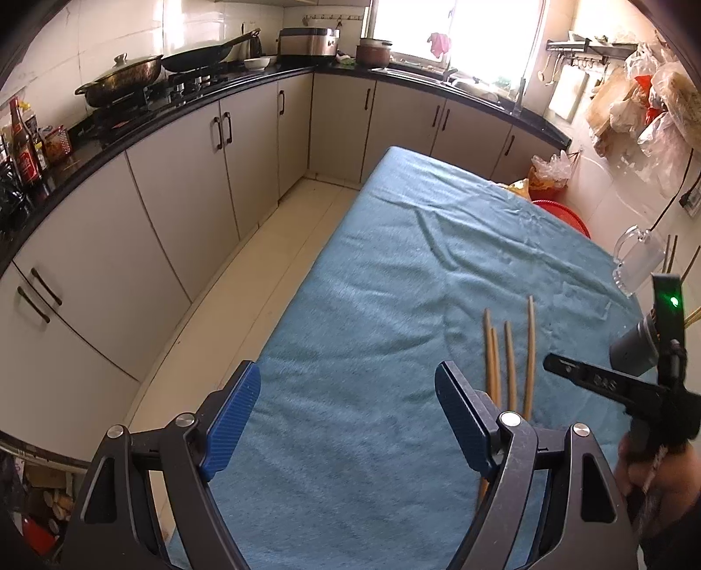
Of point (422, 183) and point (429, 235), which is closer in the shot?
point (429, 235)

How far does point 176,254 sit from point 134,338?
1.077 ft

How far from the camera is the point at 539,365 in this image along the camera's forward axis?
9.63 inches

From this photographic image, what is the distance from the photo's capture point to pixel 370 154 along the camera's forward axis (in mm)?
1428

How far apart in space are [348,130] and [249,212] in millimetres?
743

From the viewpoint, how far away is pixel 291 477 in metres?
0.161

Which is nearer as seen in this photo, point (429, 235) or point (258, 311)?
point (429, 235)

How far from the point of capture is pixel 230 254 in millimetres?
1159

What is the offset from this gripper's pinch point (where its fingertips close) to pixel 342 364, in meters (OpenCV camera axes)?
(-0.004, 0.026, 0.091)

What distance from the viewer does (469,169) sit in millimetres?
1286

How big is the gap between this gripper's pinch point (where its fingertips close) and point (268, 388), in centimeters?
10.3

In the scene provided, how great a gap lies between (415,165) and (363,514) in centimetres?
52.9

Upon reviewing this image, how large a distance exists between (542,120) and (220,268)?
210.7cm

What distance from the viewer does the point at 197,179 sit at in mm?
754

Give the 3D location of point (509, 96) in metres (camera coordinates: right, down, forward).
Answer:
(1.084, -1.319, 1.207)

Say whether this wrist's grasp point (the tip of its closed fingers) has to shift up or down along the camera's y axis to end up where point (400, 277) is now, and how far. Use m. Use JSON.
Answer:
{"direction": "up", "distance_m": 0.050}

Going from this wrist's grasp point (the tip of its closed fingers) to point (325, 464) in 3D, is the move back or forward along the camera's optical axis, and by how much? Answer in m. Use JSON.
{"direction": "forward", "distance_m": 0.040}

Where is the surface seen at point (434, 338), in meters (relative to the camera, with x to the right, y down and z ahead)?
(0.084, 0.045, 0.251)

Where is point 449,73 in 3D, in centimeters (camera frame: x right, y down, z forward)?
(60.8, -131.5, 114.0)

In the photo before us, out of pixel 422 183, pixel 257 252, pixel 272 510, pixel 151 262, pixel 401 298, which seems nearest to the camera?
pixel 272 510

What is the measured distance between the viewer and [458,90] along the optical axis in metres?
1.045

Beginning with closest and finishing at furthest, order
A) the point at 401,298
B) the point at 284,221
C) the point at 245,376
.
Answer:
1. the point at 245,376
2. the point at 401,298
3. the point at 284,221

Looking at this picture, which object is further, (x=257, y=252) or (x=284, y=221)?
(x=284, y=221)

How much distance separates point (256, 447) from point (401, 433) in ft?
0.374

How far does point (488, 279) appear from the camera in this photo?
1.018 feet

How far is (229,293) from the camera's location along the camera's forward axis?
1.100 m

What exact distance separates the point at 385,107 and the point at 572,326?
1.366 m
